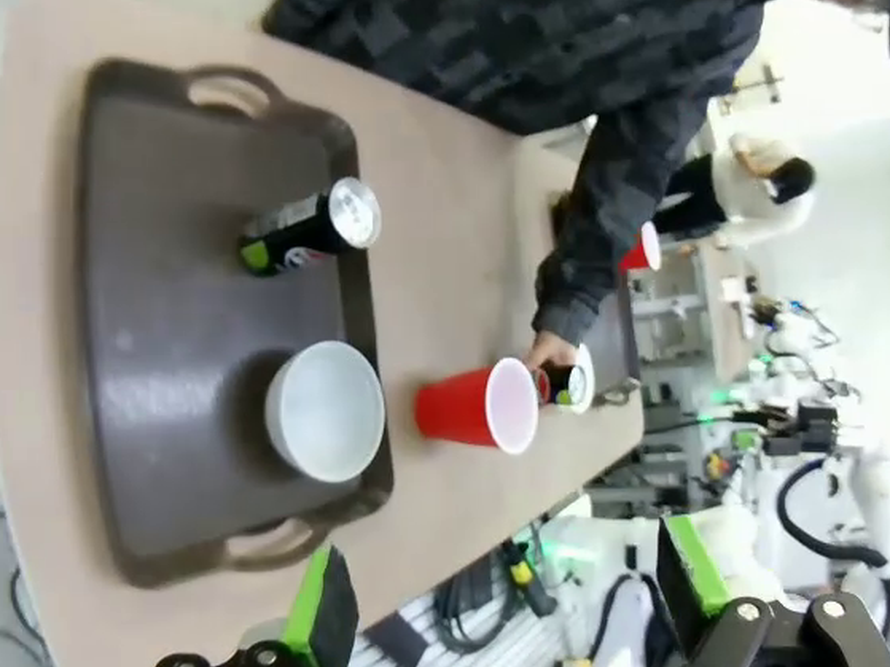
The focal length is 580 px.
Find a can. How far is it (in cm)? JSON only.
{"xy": [323, 225], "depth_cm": 40.9}
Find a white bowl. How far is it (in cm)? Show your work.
Pixel: (323, 401)
Edge pixels: (325, 341), (325, 481)
Size in the image = 481 - 341 = 140 px
True size ~ 11.8 cm
Depth = focal length * true size / size in the image = 580 * 11.8 / 140 = 48.9 cm
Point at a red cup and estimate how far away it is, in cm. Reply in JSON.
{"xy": [483, 408], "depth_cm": 56.4}
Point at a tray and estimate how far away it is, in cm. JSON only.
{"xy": [188, 336], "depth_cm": 42.3}
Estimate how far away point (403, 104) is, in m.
0.694
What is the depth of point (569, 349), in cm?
77.7
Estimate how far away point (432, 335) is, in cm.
68.9
